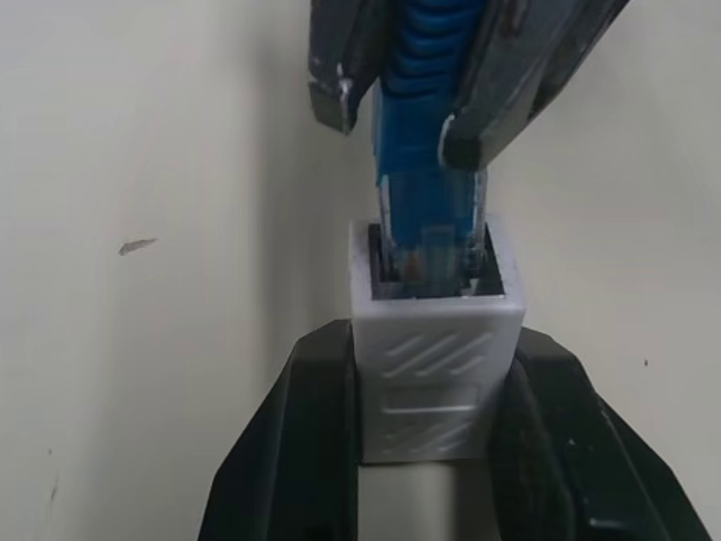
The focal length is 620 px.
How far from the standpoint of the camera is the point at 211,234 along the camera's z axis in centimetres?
11.7

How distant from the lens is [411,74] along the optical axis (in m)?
0.061

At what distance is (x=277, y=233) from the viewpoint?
117 millimetres

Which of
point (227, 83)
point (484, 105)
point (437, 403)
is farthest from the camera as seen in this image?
point (227, 83)

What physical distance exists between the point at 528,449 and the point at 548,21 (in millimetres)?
45

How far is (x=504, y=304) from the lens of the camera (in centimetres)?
7.1

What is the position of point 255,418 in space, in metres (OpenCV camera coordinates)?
(-0.012, 0.017, 0.069)

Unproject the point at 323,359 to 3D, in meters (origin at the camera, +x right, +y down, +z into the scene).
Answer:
(-0.005, 0.011, 0.078)

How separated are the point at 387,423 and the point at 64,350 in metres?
0.057

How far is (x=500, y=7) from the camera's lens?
5.6cm

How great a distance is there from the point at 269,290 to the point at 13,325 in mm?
44

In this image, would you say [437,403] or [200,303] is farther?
[200,303]

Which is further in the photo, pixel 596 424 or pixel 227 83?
pixel 227 83

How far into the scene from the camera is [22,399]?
0.318 ft

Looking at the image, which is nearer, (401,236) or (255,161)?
(401,236)

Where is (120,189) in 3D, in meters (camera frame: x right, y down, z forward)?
(-0.048, -0.016, 0.123)

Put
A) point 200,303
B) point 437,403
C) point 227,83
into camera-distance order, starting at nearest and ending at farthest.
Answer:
1. point 437,403
2. point 200,303
3. point 227,83

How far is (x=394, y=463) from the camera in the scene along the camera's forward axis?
0.298 ft

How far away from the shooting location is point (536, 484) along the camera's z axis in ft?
0.219

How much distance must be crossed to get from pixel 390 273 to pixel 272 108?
0.078 meters

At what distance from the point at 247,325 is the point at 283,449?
4.3 centimetres

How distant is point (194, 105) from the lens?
5.45 inches
